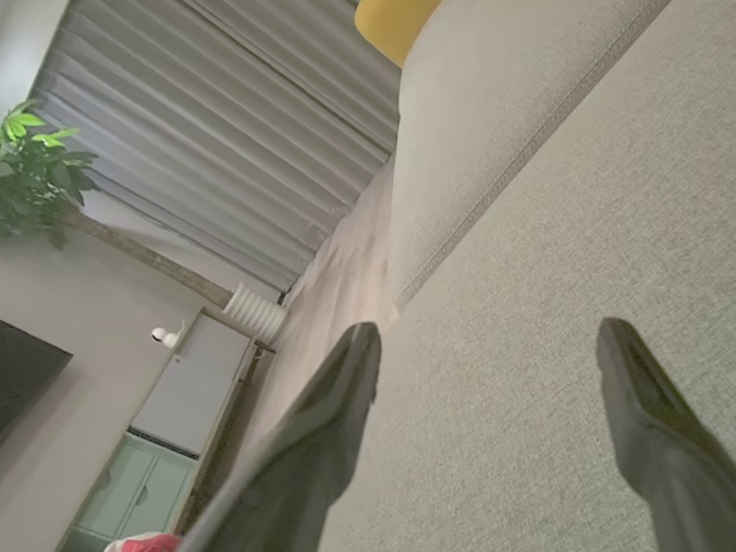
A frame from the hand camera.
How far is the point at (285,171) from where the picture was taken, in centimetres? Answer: 410.6 centimetres or so.
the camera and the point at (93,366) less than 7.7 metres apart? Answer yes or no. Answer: Yes
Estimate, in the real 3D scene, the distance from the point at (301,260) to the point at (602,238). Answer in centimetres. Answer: It comes to 425.2 centimetres.
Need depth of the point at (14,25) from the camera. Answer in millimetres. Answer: That's 3680 millimetres.
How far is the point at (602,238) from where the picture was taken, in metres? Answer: About 0.253 metres.
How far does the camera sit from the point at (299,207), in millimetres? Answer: Somewhere near 4231 millimetres.
